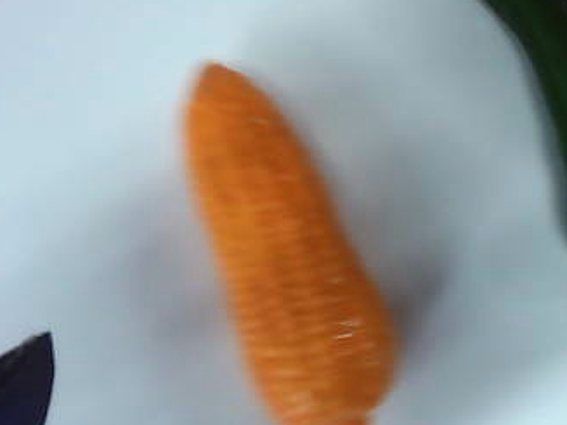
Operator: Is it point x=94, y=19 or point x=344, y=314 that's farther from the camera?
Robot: point x=94, y=19
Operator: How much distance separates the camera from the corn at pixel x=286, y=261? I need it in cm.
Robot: 26 cm
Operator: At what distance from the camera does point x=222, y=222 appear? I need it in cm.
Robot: 27 cm
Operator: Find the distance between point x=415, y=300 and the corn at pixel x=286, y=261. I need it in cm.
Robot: 6 cm
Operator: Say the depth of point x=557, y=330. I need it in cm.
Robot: 29 cm
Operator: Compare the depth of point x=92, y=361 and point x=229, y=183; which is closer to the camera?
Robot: point x=229, y=183
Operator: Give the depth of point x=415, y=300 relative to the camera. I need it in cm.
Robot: 29 cm
